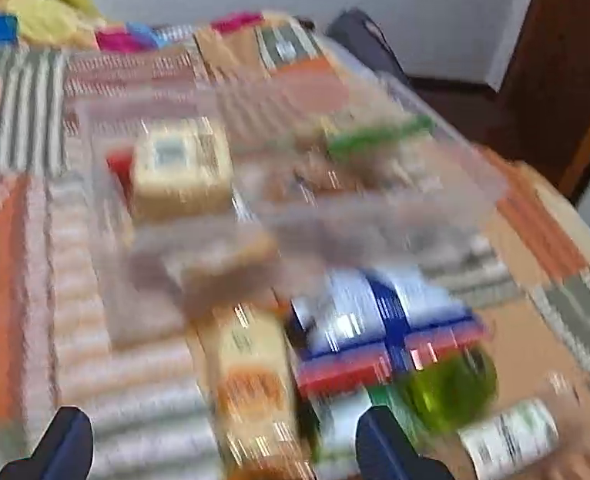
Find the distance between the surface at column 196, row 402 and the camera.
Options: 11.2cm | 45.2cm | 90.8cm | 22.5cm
22.5cm

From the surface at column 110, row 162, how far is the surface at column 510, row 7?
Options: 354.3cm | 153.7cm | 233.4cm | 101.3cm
233.4cm

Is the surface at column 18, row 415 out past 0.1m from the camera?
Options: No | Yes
Yes

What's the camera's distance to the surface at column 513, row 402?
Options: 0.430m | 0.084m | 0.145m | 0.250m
0.250m

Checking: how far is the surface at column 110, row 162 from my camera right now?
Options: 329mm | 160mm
329mm

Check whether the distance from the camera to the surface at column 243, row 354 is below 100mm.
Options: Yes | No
No

